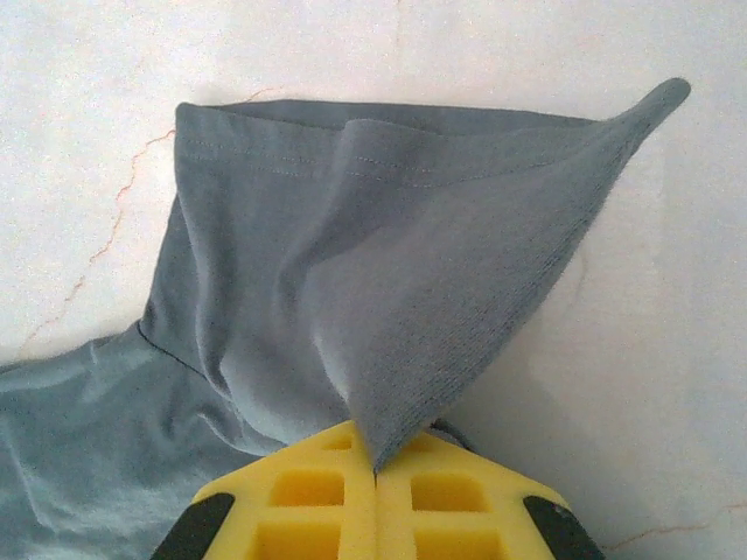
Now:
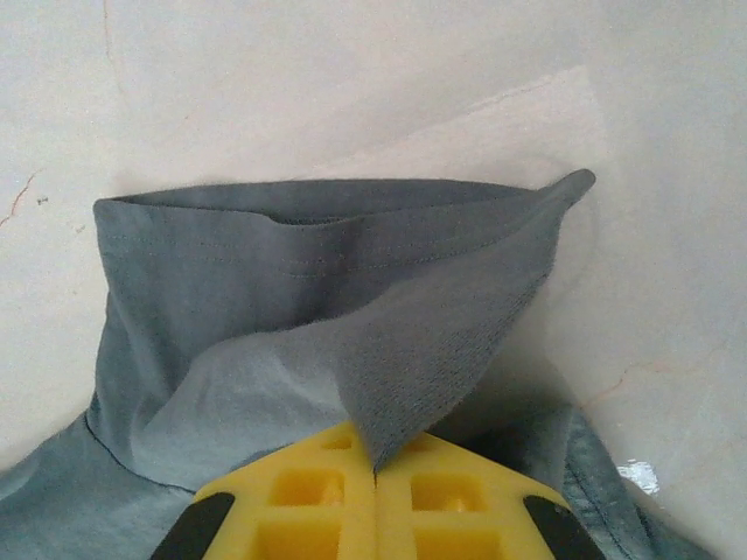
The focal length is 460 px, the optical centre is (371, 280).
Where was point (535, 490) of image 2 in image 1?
on the gripper
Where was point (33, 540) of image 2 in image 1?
[114, 447]
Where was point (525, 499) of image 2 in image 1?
on the gripper
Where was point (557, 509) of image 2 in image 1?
on the gripper
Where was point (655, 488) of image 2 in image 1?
out of view
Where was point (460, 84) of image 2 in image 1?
out of view
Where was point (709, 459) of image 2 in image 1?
out of view
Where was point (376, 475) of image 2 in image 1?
on the gripper
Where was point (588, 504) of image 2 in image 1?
out of view
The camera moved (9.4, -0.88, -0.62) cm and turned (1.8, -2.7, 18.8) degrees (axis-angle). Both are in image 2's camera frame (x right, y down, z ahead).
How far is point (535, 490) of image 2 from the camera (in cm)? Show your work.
Match in image 1: it moves with the camera, so can't triangulate
Estimated depth ≈ 6.6 cm
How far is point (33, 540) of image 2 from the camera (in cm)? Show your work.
Match in image 1: (114, 447)
Lens distortion: small
Without the rotation = (114, 447) rotated by (-1.8, 2.7, -18.8) degrees = (207, 530)
Shift in x = 207 − 33 = 174 px
Pixels from centre = 207 − 371 = -164 px
Depth = (focal length × move right − pixels from centre × move ahead) / shift = (460 × 9.4 − (-164) × (-0.62)) / 174 = (4324 − 101.68) / 174 = 4222.32 / 174 = 24.3 cm
